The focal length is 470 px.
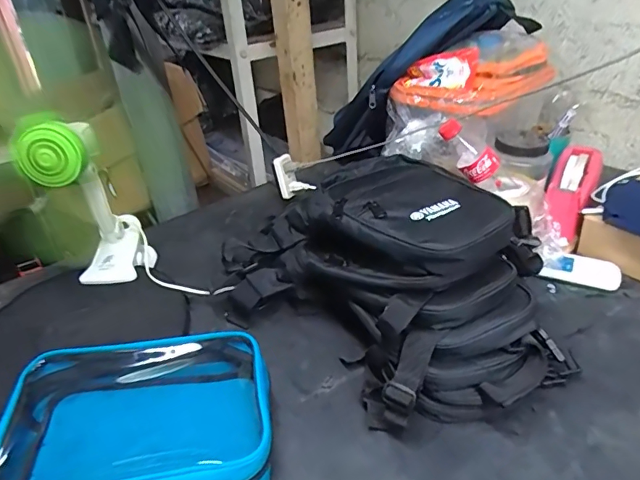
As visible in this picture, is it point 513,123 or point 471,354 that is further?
point 513,123

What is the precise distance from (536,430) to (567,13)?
915 mm

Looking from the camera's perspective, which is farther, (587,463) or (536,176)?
(536,176)

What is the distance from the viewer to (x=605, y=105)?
3.325 ft

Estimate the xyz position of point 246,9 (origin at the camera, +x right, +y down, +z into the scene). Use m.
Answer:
(-0.190, -0.597, 1.219)

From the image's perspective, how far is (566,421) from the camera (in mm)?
502

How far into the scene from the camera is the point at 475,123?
77.5 centimetres

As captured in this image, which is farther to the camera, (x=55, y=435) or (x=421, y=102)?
(x=421, y=102)

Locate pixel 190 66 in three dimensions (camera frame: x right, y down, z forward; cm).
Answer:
(-43.5, -58.1, 158.0)

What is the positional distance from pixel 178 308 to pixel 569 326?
536 mm

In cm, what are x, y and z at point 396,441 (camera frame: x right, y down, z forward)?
(7.9, 20.9, 48.8)

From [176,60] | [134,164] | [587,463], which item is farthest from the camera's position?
[176,60]

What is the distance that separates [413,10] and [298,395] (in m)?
1.157

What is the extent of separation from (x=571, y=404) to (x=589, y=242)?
306 millimetres

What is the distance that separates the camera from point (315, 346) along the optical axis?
62.6 centimetres

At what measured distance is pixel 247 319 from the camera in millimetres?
669

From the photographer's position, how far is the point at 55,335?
623mm

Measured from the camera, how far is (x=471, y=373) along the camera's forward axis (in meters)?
0.481

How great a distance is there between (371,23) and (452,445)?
1.324m

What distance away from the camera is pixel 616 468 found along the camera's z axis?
17.82 inches

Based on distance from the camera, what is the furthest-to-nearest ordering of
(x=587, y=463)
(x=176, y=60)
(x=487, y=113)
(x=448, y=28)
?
(x=176, y=60) > (x=448, y=28) > (x=487, y=113) > (x=587, y=463)

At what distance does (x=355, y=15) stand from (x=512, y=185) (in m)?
0.958

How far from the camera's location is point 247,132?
1470 millimetres
